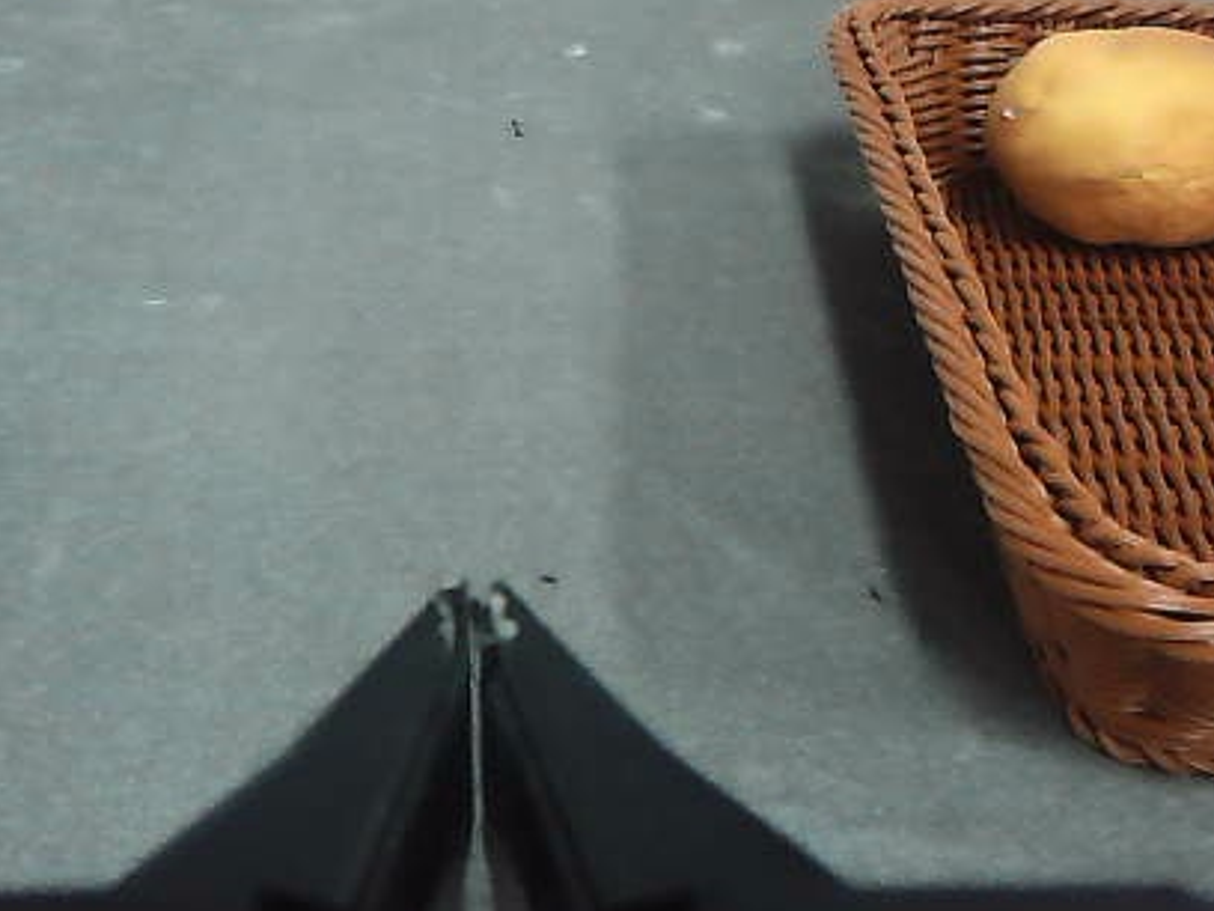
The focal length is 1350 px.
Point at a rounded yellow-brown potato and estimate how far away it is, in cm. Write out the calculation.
Position in the image: (1129, 132)
Edge pixels: (1147, 28), (1147, 242)
Size in pixels = 242 - 28 = 214 px
True size ≈ 6.0 cm
Distance from the camera = focal length · true size / size in pixels = 1350 · 6.0 / 214 = 37.9 cm
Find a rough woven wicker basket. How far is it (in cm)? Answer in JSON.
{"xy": [1176, 421], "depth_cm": 32.9}
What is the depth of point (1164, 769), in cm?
25.6
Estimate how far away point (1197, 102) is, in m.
0.365
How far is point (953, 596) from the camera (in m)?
0.297
